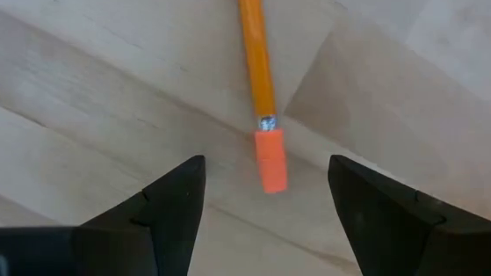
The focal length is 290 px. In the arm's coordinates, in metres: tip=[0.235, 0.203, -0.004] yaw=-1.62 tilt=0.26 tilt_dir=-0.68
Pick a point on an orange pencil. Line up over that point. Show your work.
Orange pencil: at (254, 39)
Going straight down, the gripper lands at: (262, 167)
Gap right in the image ≈ -0.003 m
Gap up in the image ≈ 0.049 m
Image right, in the arm's axes = (cos(yaw), sin(yaw)) = (cos(-1.62), sin(-1.62)) = (-0.049, -0.999)
Image up, in the arm's axes = (-sin(yaw), cos(yaw)) = (0.999, -0.049)
Move = gap right × image right + gap up × image up = -0.003 × (-0.049, -0.999) + 0.049 × (0.999, -0.049) = (0.049, 0.001) m
Target = tip + move = (0.235, 0.203) + (0.049, 0.001) = (0.284, 0.204) m
Distance to move = √(0.049² + 0.001²) = 0.049 m
Lined up before the move (within 0.02 m)? 0.049 ≥ 0.02, so no
